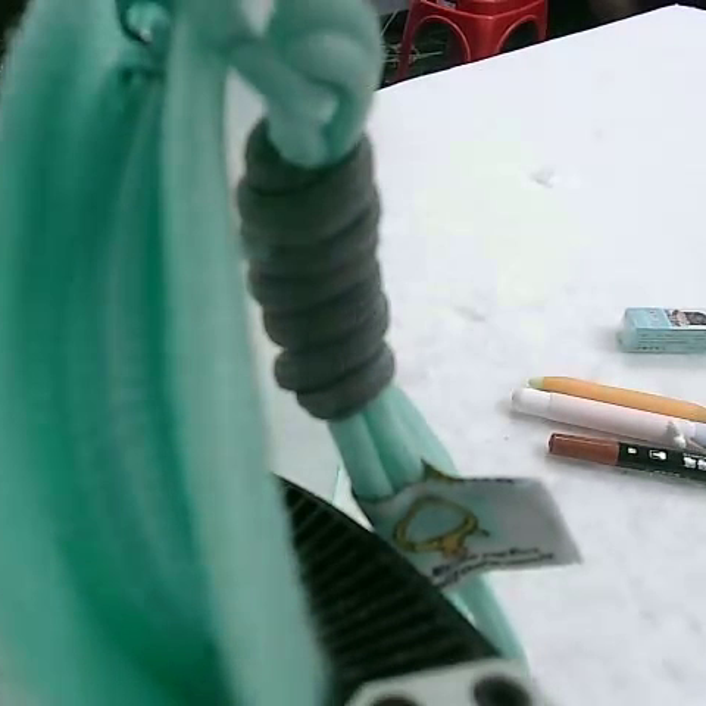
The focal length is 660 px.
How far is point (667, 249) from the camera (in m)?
0.367
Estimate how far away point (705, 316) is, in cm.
30.8
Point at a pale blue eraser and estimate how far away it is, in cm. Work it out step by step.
Position in the image: (687, 330)
Endpoints: (686, 309), (686, 353)
Span in pixels = 353 - 309 = 44 px
Physical span ≈ 2.0 cm
Distance = focal length * physical span / span in pixels = 660 * 2.0 / 44 = 30.0 cm
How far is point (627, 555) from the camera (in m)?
0.245
